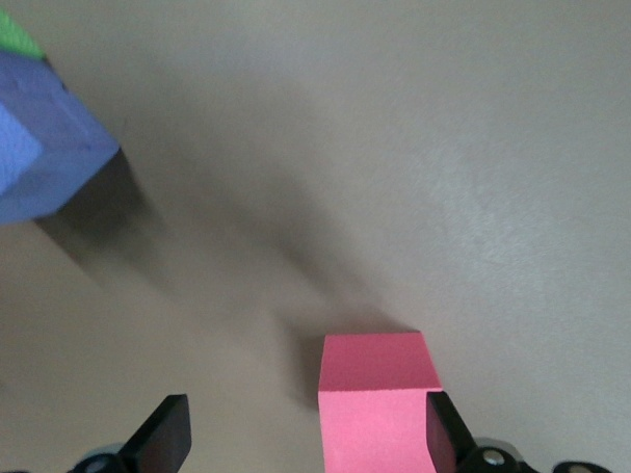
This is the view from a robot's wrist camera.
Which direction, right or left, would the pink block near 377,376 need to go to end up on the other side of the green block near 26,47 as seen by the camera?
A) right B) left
B

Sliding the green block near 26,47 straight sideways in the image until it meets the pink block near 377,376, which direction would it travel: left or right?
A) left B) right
B

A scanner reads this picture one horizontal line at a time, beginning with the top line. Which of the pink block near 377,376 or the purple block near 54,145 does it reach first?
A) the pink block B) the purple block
B

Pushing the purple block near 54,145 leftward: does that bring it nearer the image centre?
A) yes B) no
B

